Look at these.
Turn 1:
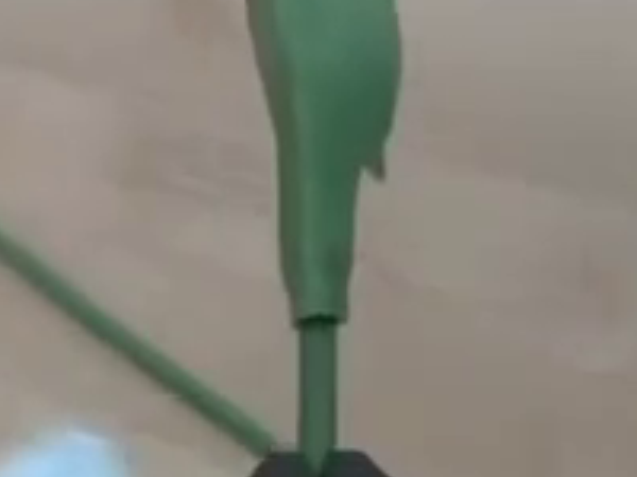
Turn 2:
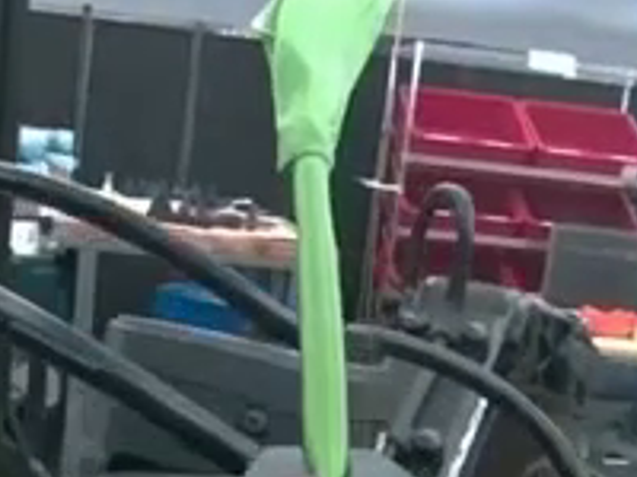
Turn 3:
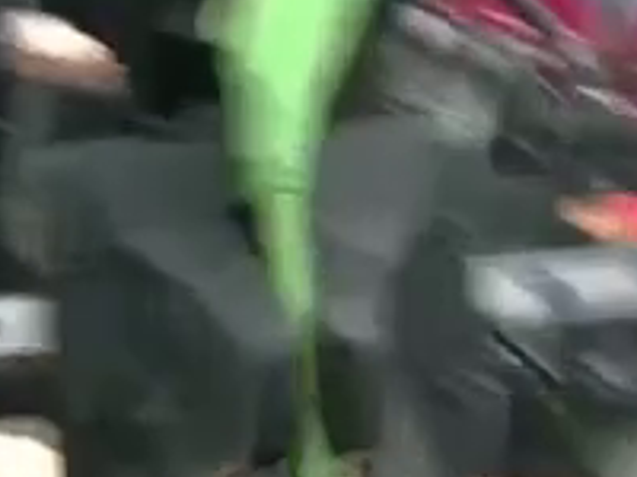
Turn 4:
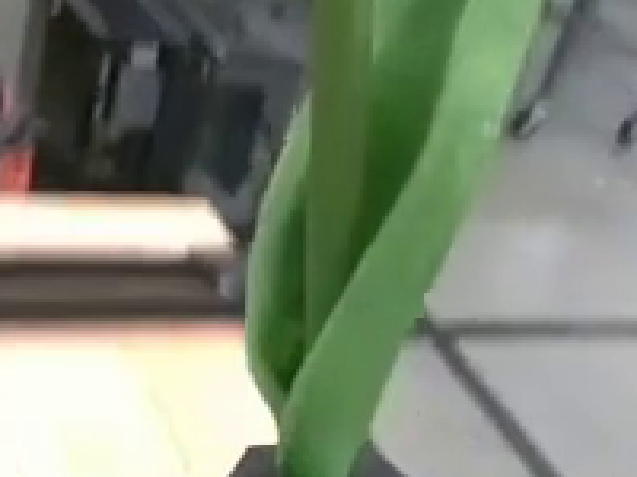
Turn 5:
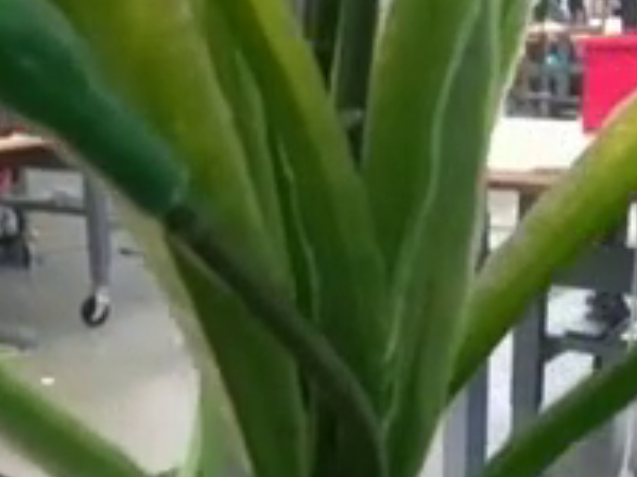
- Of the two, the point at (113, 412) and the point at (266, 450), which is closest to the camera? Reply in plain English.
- The point at (113, 412) and the point at (266, 450) differ in depth, and the closer of them is the point at (266, 450).
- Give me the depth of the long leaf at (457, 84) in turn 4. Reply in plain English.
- The camera depth at the long leaf at (457, 84) in turn 4 is 9.1 centimetres.
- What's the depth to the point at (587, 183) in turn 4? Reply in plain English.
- As far as I can tell, the point at (587, 183) in turn 4 is 374.0 centimetres from the camera.
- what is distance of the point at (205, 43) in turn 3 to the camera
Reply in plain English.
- The camera is separated from the point at (205, 43) in turn 3 by 21.6 centimetres.
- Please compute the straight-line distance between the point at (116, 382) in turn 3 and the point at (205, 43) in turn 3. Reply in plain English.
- Measured point to point, the point at (116, 382) in turn 3 and the point at (205, 43) in turn 3 are 8.7 centimetres apart.
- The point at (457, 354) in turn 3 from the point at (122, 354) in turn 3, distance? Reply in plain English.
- The segment joining the point at (457, 354) in turn 3 and the point at (122, 354) in turn 3 has a length of 5.8 centimetres.
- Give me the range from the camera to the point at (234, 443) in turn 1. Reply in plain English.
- Relative to the camera, the point at (234, 443) in turn 1 sits at a depth of 21.7 centimetres.
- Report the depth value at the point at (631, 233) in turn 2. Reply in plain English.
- The estimated depth of the point at (631, 233) in turn 2 from the camera is 468.5 centimetres.
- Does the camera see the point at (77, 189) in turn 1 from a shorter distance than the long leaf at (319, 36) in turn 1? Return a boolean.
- false
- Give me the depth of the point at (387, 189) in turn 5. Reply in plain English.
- The z-distance from the camera to the point at (387, 189) in turn 5 is 8.6 centimetres.
